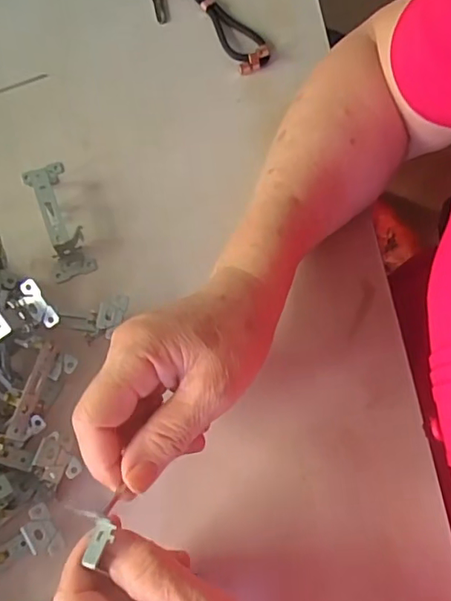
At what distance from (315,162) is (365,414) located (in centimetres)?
17.4

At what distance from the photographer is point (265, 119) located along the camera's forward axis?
1.483 ft

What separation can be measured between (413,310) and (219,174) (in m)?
0.200

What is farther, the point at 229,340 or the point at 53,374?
the point at 53,374

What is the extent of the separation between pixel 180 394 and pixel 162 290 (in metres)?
0.131

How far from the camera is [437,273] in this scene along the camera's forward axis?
0.290 meters

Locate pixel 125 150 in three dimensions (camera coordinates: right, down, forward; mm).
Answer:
(-84, -124, 445)

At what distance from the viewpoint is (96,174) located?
17.25 inches

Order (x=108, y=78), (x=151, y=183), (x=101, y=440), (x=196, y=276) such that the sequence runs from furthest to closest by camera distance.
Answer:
(x=108, y=78)
(x=151, y=183)
(x=196, y=276)
(x=101, y=440)

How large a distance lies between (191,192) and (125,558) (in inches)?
11.04

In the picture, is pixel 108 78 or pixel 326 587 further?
pixel 108 78

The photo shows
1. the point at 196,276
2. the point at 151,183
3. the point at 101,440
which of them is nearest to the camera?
the point at 101,440

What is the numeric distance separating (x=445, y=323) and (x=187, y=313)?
13.9cm

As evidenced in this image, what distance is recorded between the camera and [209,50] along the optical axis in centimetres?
47.9

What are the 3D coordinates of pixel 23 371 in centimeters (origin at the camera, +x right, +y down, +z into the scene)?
(-14.8, 5.3, 37.4)

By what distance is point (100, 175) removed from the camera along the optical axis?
438 millimetres

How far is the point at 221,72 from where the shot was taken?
47.4 centimetres

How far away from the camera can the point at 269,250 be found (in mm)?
308

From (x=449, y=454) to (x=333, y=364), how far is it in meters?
0.102

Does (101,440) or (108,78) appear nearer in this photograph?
(101,440)

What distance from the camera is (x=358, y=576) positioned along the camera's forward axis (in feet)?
1.043

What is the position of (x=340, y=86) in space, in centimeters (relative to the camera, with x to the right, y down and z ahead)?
(7.9, -14.4, 36.3)

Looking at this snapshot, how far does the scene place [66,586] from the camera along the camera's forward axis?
242 millimetres
